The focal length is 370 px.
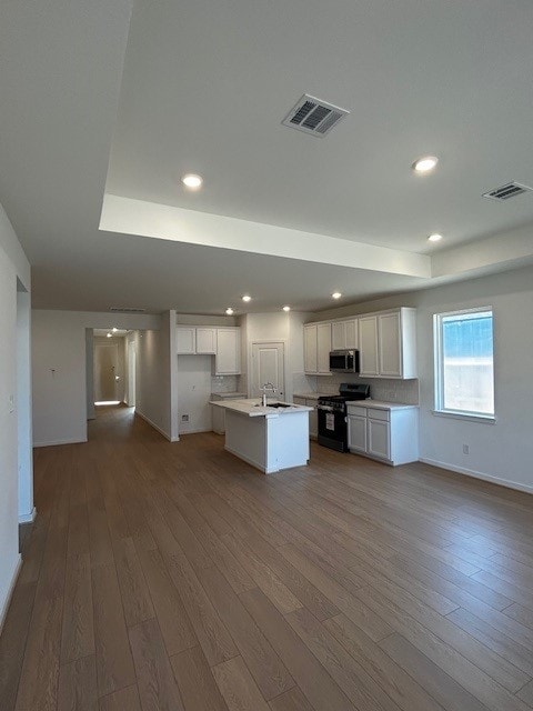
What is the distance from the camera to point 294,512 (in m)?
3.74

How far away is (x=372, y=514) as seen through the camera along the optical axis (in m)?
3.67

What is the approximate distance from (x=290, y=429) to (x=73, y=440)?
4450mm

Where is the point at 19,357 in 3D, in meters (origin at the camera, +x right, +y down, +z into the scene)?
(-2.44, 0.02, 3.60)

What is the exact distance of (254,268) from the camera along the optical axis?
13.0 ft

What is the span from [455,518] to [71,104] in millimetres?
4261

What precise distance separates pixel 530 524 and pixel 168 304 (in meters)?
5.84

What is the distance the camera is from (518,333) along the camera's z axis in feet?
14.0

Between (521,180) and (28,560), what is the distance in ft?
15.5

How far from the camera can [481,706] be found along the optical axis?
163cm

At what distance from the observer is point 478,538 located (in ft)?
10.4

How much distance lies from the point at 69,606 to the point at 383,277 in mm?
4357

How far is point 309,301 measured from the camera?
647cm

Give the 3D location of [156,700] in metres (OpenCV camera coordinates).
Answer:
(-0.50, 1.57, 1.67)

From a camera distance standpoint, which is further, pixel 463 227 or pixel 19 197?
pixel 463 227

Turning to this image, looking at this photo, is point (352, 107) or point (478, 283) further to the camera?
point (478, 283)

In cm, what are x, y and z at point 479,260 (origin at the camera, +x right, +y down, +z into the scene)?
(238, -106, 409)

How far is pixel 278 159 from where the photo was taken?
7.68 feet

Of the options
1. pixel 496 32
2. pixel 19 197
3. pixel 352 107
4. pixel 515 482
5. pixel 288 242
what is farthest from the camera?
pixel 515 482

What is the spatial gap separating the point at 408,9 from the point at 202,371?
7336mm

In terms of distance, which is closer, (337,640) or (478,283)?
(337,640)

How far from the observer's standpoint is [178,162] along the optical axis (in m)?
2.36

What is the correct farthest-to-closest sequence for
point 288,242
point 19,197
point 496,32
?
point 288,242, point 19,197, point 496,32
